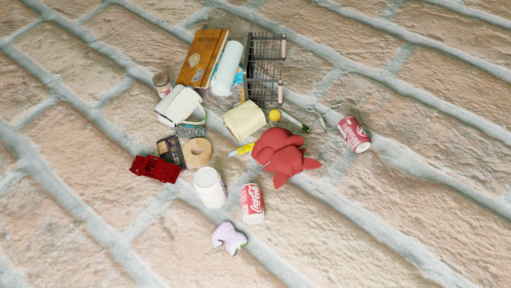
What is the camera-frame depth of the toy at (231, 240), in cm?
102.3
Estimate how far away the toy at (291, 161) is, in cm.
110.3
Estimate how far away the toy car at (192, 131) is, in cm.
123.4
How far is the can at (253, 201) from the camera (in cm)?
105.9
